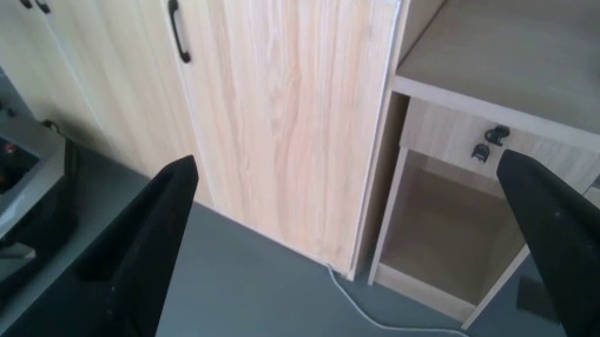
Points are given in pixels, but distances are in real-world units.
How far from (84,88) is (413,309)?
1.069 meters

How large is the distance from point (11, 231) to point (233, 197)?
560 millimetres

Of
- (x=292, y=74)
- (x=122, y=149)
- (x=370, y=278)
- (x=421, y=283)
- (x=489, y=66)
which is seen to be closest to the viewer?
(x=489, y=66)

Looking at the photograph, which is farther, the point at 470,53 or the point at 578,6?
the point at 578,6

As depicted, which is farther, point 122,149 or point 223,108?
point 122,149

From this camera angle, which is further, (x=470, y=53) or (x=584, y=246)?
(x=470, y=53)

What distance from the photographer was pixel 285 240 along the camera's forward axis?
3.473 feet

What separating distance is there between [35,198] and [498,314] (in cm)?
125.4

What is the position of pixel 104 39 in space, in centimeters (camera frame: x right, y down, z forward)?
(-43.5, -28.6, 88.0)

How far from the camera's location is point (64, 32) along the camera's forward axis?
942mm

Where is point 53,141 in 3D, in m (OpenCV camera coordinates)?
(-0.694, -0.073, 1.108)

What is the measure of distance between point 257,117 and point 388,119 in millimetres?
273

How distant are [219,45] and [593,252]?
71.5 cm

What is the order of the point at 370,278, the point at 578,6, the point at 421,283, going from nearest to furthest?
the point at 578,6 → the point at 421,283 → the point at 370,278

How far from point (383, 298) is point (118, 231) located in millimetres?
1040

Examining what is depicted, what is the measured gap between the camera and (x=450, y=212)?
3.535 feet

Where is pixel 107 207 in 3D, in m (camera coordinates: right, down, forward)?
(-0.600, 0.126, 1.218)

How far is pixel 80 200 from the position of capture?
1.235m

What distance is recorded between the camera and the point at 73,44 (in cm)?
95.5

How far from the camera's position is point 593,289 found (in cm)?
8.3

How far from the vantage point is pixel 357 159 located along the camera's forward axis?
737mm

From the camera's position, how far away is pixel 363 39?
1.899ft

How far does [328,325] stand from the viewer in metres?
0.993
